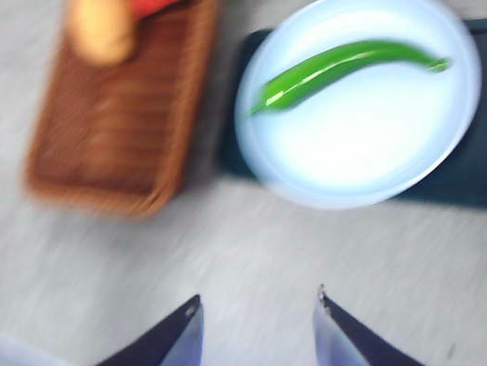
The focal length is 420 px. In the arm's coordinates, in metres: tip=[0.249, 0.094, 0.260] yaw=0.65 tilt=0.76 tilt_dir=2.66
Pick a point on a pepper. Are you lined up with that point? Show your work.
Pepper: at (301, 82)
Where the gripper would land if lowered vertically: (371, 348)
Error right in the image ≈ -0.040 m
Error up in the image ≈ 0.227 m
Image right, in the arm's axes = (cos(yaw), sin(yaw)) = (cos(0.65), sin(0.65)) = (0.796, 0.605)
Image up, in the arm's axes = (-sin(yaw), cos(yaw)) = (-0.605, 0.796)
Move = error right × image right + error up × image up = -0.040 × (0.796, 0.605) + 0.227 × (-0.605, 0.796) = (-0.169, 0.156) m
New position = tip + move = (0.249, 0.094) + (-0.169, 0.156) = (0.080, 0.250) m
Distance to move = √((-0.169)² + 0.156²) = 0.230 m
Lined up (within 0.02 m)? 0.230 ≥ 0.02, so no
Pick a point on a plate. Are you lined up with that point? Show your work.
Plate: at (367, 136)
Where the gripper would land if lowered vertically: (371, 348)
Error right in the image ≈ 0.012 m
Error up in the image ≈ 0.179 m
Image right, in the arm's axes = (cos(yaw), sin(yaw)) = (cos(0.65), sin(0.65)) = (0.796, 0.605)
Image up, in the arm's axes = (-sin(yaw), cos(yaw)) = (-0.605, 0.796)
Move = error right × image right + error up × image up = 0.012 × (0.796, 0.605) + 0.179 × (-0.605, 0.796) = (-0.099, 0.150) m
New position = tip + move = (0.249, 0.094) + (-0.099, 0.150) = (0.150, 0.244) m
Distance to move = √((-0.099)² + 0.150²) = 0.180 m
Lined up (within 0.02 m)? 0.180 ≥ 0.02, so no
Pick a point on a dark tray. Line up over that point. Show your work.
Dark tray: at (479, 175)
Where the gripper would land if lowered vertically: (371, 348)
Error right in the image ≈ 0.095 m
Error up in the image ≈ 0.131 m
Image right, in the arm's axes = (cos(yaw), sin(yaw)) = (cos(0.65), sin(0.65)) = (0.796, 0.605)
Image up, in the arm's axes = (-sin(yaw), cos(yaw)) = (-0.605, 0.796)
Move = error right × image right + error up × image up = 0.095 × (0.796, 0.605) + 0.131 × (-0.605, 0.796) = (-0.004, 0.162) m
New position = tip + move = (0.249, 0.094) + (-0.004, 0.162) = (0.245, 0.256) m
Distance to move = √((-0.004)² + 0.162²) = 0.162 m
Lined up before moving (within 0.02 m)? 0.162 ≥ 0.02, so no
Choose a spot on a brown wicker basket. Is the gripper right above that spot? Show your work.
Brown wicker basket: at (111, 141)
Where the gripper would land if lowered vertically: (371, 348)
Error right in the image ≈ -0.268 m
Error up in the image ≈ 0.223 m
Image right, in the arm's axes = (cos(yaw), sin(yaw)) = (cos(0.65), sin(0.65)) = (0.796, 0.605)
Image up, in the arm's axes = (-sin(yaw), cos(yaw)) = (-0.605, 0.796)
Move = error right × image right + error up × image up = -0.268 × (0.796, 0.605) + 0.223 × (-0.605, 0.796) = (-0.348, 0.015) m
New position = tip + move = (0.249, 0.094) + (-0.348, 0.015) = (-0.099, 0.109) m
Distance to move = √((-0.348)² + 0.015²) = 0.348 m
Lined up (within 0.02 m)? 0.348 ≥ 0.02, so no
